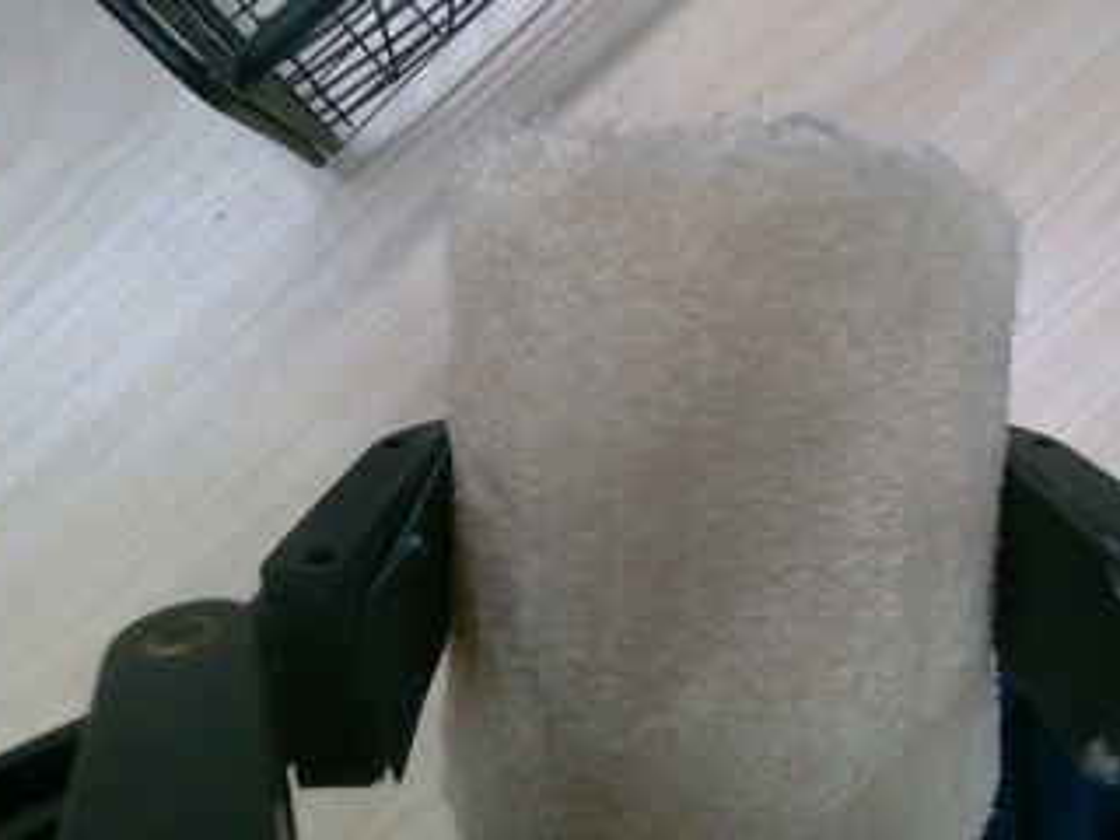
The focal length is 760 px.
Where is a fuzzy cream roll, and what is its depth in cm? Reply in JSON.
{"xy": [729, 474], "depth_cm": 7.2}
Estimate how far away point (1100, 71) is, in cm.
19.6
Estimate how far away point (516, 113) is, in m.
0.164
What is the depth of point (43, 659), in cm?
16.6
